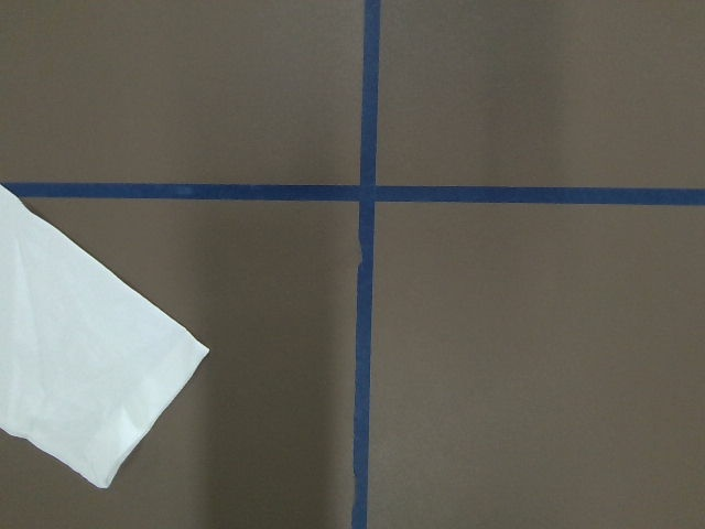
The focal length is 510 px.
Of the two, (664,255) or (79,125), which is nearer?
(664,255)

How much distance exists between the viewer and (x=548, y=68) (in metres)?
0.314

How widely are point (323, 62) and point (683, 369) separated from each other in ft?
0.973

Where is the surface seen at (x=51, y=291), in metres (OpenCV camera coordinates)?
(-0.207, 0.020, 0.348)

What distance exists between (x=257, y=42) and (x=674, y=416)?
354 mm

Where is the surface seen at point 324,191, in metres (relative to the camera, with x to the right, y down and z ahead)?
(-0.019, -0.046, 0.329)

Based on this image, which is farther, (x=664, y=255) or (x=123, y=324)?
(x=123, y=324)

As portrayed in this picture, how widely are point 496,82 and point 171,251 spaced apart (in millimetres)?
236

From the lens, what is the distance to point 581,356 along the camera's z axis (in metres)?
0.319

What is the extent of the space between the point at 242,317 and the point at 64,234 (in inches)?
5.34

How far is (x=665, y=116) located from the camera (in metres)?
0.309

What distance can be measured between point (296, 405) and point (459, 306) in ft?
0.409

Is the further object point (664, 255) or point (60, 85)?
point (60, 85)

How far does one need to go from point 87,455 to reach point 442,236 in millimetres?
284

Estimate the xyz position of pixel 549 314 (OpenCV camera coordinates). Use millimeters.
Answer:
(123, 32, 320)

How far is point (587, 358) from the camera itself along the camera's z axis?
1.047ft

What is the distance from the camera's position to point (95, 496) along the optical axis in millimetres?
351

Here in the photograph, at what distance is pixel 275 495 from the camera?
34.0 centimetres

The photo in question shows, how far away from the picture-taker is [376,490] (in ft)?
1.096

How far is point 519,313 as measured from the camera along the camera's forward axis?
32.1 centimetres

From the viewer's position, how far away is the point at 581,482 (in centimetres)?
32.3
